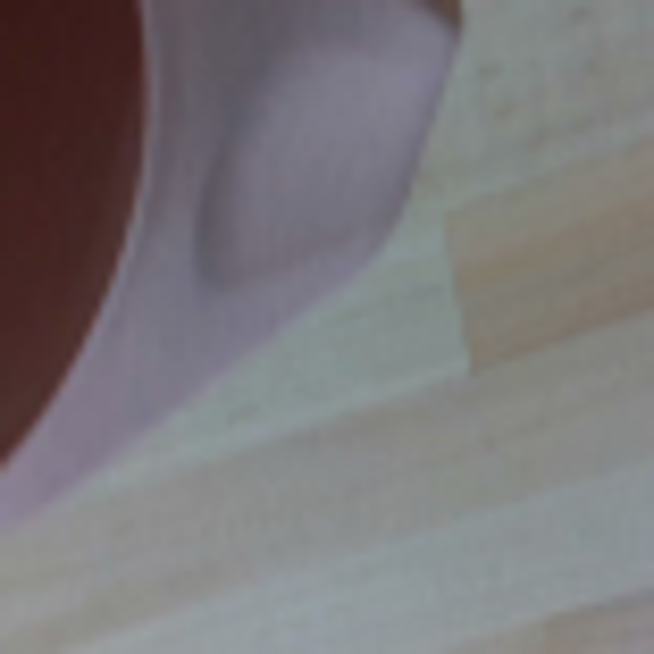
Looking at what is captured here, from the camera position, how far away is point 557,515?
260 mm

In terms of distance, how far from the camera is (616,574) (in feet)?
0.889

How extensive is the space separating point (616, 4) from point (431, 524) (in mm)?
109

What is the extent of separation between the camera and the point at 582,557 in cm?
26.8

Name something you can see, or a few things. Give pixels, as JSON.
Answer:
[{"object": "mug", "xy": [205, 88]}]

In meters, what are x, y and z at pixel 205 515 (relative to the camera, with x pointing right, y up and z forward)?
(-0.030, -0.035, 0.258)

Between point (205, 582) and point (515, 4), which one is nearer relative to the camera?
point (515, 4)

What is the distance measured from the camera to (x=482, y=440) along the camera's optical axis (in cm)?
24.8

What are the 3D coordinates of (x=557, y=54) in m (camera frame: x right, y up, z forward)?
(0.045, 0.040, 0.201)

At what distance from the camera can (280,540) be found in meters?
0.262

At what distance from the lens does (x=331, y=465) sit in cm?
25.0

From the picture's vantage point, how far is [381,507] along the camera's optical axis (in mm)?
257

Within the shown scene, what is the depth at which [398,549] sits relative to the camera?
0.265 m

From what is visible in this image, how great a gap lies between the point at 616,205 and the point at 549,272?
0.059 ft

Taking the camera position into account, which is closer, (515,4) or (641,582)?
(515,4)

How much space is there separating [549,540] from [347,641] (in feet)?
0.189

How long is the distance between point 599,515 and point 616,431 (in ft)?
0.070
